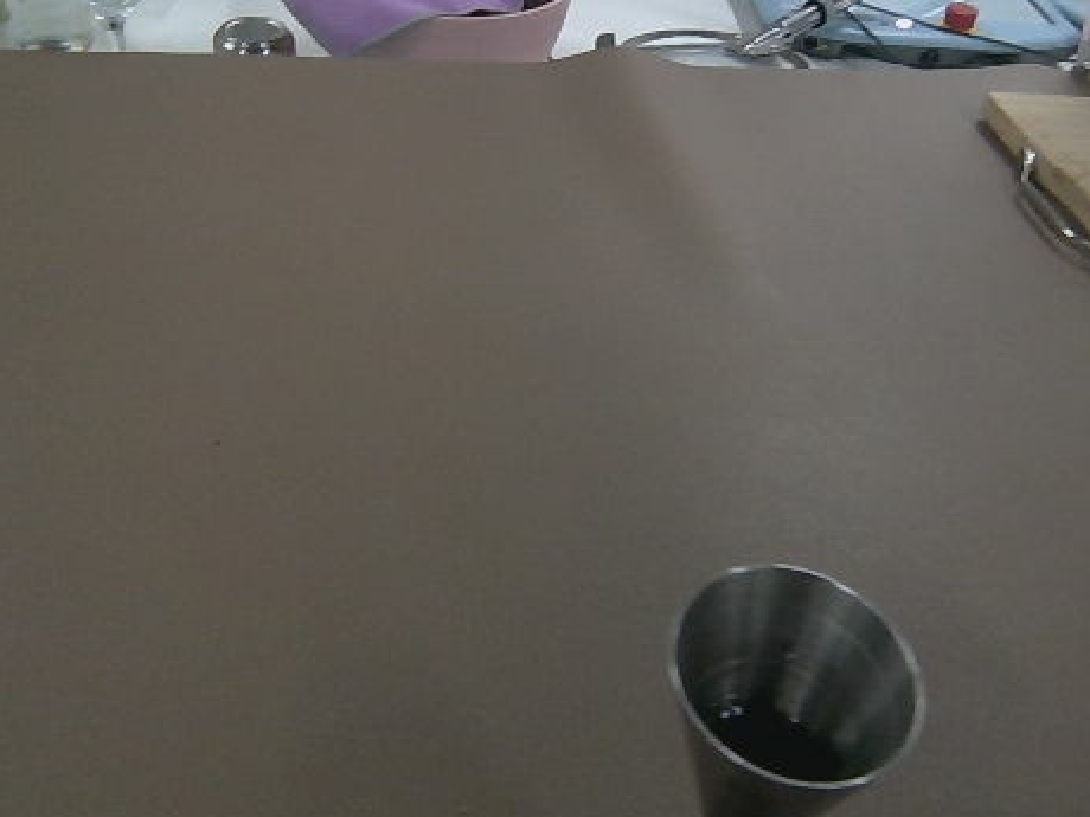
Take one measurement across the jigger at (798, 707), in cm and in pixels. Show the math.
Actual size ≈ 5.0 cm
Opposite edges: (681, 709), (925, 705)
Size in the image = sqrt((925 - 681)^2 + (709 - 705)^2) = 244 px
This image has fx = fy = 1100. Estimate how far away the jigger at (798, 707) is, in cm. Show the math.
Depth = focal length * actual size / size in the image = 1100 * 5.0 / 244 = 22.5 cm
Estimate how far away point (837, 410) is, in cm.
44.4
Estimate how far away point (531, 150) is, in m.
0.584
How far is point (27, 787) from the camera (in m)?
0.286
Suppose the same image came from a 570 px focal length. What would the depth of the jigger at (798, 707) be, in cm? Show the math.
Depth = focal length * actual size / size in the image = 570 * 5.0 / 244 = 11.7 cm
